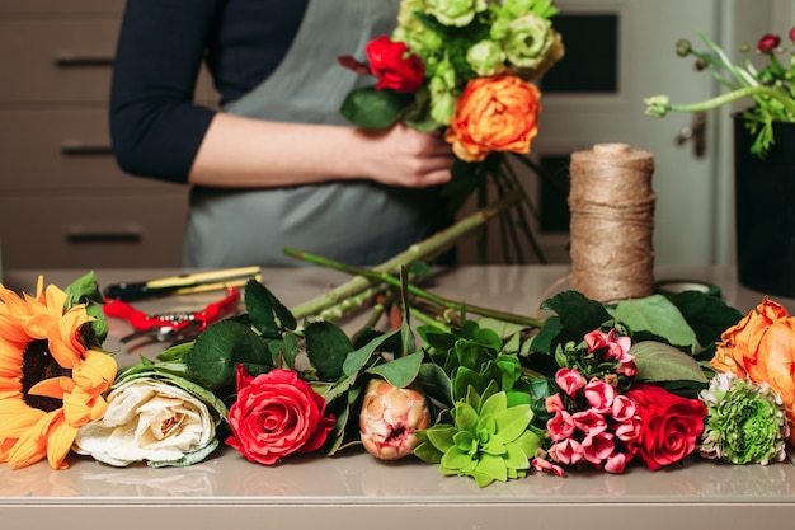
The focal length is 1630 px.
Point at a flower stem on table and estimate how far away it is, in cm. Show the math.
Location: (404, 257)
Edge pixels: (292, 313), (521, 198)
Size in the image = sqrt((521 - 292)^2 + (313 - 198)^2) = 256 px
True size: about 25.1 cm
Distance from the camera = focal length * true size / size in the image = 1630 * 25.1 / 256 = 159.8 cm
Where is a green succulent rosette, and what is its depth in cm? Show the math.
Location: (483, 439)
Edge pixels: (414, 450), (535, 432)
Size in the image = sqrt((535 - 414)^2 + (450 - 432)^2) = 122 px
True size: about 8.3 cm
Distance from the camera = focal length * true size / size in the image = 1630 * 8.3 / 122 = 110.9 cm
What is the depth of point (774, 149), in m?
1.43
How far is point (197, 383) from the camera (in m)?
1.13
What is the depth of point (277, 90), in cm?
180.7
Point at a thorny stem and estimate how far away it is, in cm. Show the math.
Location: (417, 290)
Edge pixels: (287, 249), (541, 326)
Size in the image = sqrt((541 - 287)^2 + (326 - 249)^2) = 265 px
True size: about 24.0 cm
Distance from the camera = focal length * true size / size in the image = 1630 * 24.0 / 265 = 147.6 cm
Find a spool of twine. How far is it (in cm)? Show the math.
Location: (612, 223)
Edge pixels: (611, 144), (614, 300)
Size in the image = sqrt((614 - 611)^2 + (300 - 144)^2) = 156 px
True size: about 13.2 cm
Distance from the camera = focal length * true size / size in the image = 1630 * 13.2 / 156 = 137.9 cm
